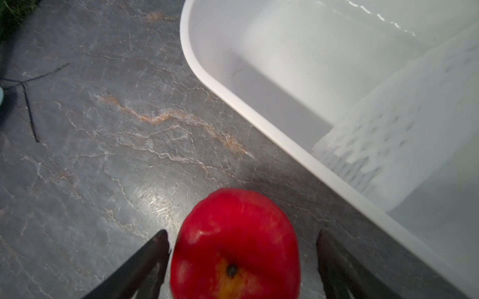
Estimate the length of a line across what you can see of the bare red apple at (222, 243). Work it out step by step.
Physical size ≈ 6.2 cm
Opposite edges: (176, 243), (298, 243)
Size in the image = 298 - 176 = 122 px
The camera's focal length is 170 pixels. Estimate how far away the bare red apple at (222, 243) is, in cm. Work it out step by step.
Distance from the camera = focal length * physical size / size in the image = 170 * 6.2 / 122 = 8.6 cm
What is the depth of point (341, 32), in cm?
14.9
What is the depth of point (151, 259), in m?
0.081
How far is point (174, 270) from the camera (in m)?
0.080
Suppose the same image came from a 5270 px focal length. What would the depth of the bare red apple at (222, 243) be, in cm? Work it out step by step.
Distance from the camera = focal length * physical size / size in the image = 5270 * 6.2 / 122 = 267.8 cm
